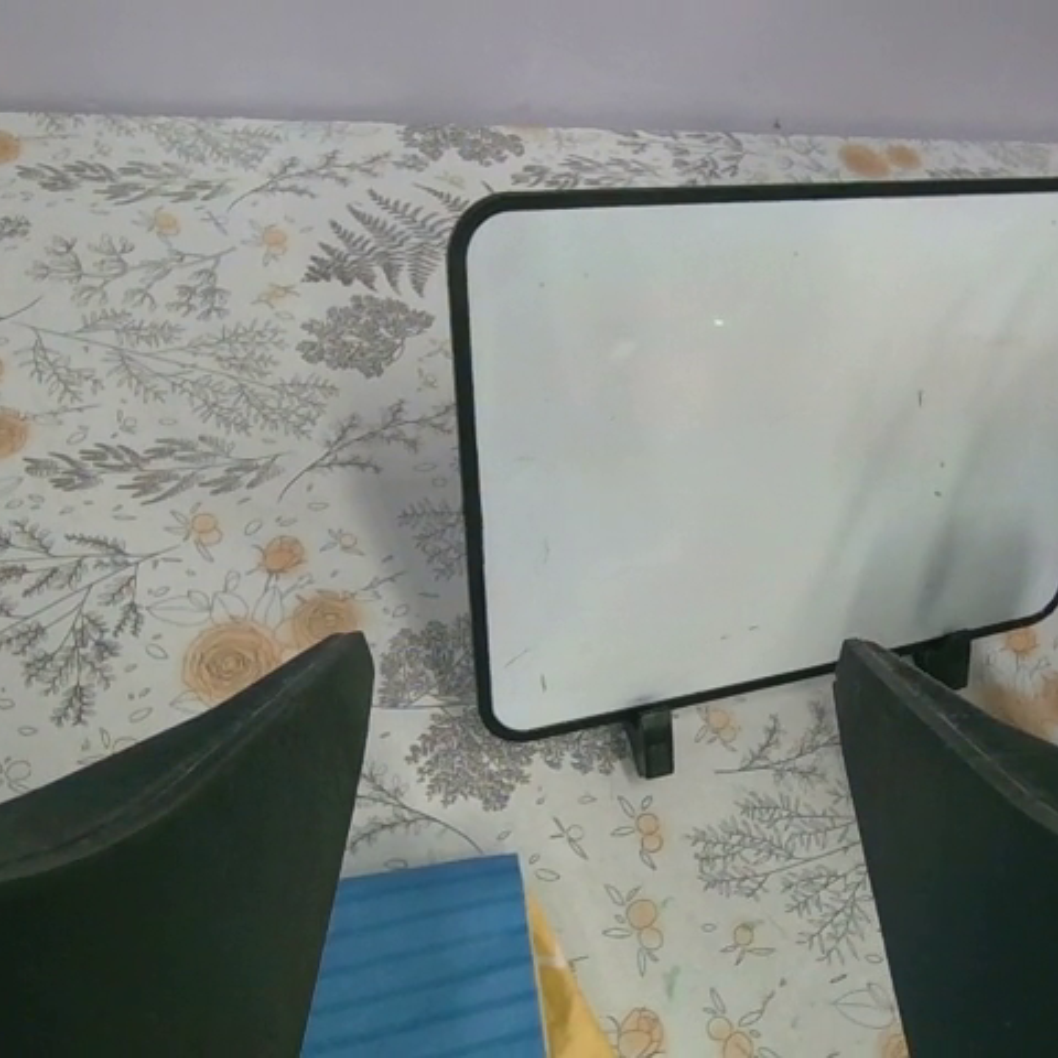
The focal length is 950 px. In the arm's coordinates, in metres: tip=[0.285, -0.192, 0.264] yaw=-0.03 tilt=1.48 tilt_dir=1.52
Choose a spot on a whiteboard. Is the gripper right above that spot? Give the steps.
Whiteboard: pixel (783, 373)
Going straight down, the gripper lands at: (467, 951)
Offset right in the image ≈ 0.089 m
Offset up in the image ≈ 0.189 m
Image right, in the arm's axes = (cos(yaw), sin(yaw)) = (cos(-0.03), sin(-0.03)) = (1.000, -0.030)
Image up, in the arm's axes = (-sin(yaw), cos(yaw)) = (0.030, 1.000)
Move = offset right × image right + offset up × image up = 0.089 × (1.000, -0.030) + 0.189 × (0.030, 1.000) = (0.095, 0.186) m
New position = tip + move = (0.285, -0.192) + (0.095, 0.186) = (0.380, -0.006) m
Distance to move = √(0.095² + 0.186²) = 0.209 m
Lined up (within 0.02 m)? 0.209 ≥ 0.02, so no
